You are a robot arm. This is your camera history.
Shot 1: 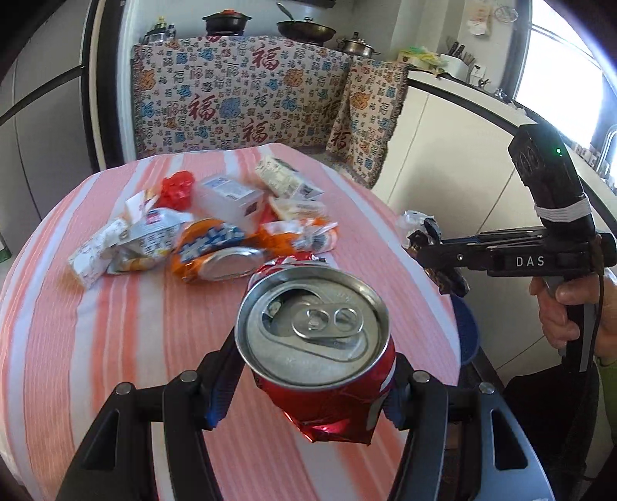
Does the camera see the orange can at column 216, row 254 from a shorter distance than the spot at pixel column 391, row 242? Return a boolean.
true
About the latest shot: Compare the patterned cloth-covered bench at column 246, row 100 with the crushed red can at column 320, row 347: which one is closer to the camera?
the crushed red can
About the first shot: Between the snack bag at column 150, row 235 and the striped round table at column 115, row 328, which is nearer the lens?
the striped round table
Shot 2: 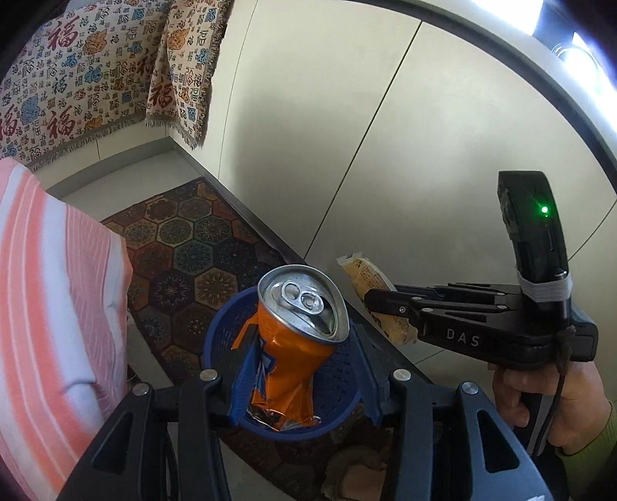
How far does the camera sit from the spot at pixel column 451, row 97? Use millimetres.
224 mm
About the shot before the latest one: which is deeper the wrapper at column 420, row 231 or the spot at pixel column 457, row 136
the spot at pixel column 457, row 136
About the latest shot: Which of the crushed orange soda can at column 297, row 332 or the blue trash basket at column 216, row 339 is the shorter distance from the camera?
the crushed orange soda can
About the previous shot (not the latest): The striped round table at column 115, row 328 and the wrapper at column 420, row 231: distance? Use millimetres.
279 mm
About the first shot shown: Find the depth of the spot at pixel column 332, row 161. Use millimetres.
1073 mm
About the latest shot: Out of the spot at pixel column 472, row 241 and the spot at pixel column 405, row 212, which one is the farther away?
the spot at pixel column 405, row 212
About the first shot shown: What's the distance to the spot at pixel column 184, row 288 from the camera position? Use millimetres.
206 mm
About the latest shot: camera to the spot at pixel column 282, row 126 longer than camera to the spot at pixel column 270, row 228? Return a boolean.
false
